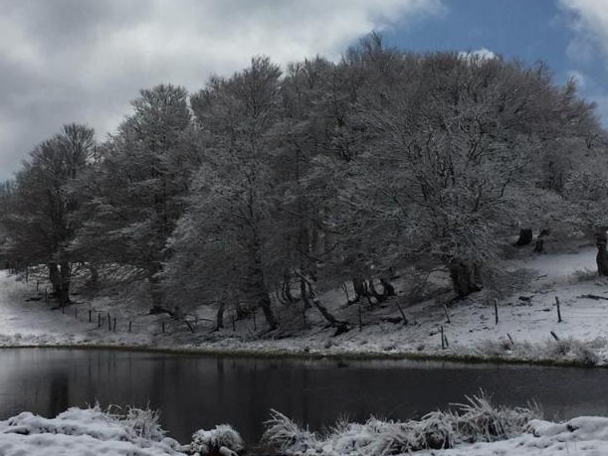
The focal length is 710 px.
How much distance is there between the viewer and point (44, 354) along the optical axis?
39.5 m

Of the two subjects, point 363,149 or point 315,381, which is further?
point 363,149

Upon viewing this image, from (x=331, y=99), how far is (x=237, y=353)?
1505 centimetres

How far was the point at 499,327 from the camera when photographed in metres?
30.2

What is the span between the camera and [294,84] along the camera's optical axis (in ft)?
145

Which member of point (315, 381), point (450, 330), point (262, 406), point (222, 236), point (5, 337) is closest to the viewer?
point (262, 406)

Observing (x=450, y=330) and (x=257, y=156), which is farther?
(x=257, y=156)

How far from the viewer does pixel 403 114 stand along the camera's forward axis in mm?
35248

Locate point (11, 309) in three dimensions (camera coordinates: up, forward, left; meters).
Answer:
(-5.95, 53.53, 21.67)

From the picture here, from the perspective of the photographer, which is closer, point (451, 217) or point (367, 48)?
point (451, 217)

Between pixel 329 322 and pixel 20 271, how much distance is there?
98.8 ft

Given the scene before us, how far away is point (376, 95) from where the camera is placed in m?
38.1

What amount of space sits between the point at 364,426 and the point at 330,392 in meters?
7.03

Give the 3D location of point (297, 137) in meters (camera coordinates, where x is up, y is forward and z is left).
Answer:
(5.22, 40.54, 0.40)

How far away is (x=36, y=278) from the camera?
57.0m

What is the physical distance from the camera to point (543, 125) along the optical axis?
4465 centimetres

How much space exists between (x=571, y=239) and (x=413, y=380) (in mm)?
29874

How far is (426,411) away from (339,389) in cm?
506

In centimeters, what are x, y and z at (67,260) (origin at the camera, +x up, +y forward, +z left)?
(-235, 5307, 1749)

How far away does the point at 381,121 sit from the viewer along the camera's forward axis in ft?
116

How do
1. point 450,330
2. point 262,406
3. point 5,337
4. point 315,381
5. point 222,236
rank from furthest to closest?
1. point 5,337
2. point 222,236
3. point 450,330
4. point 315,381
5. point 262,406

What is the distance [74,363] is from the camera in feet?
109

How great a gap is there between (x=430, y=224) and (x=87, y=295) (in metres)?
30.0
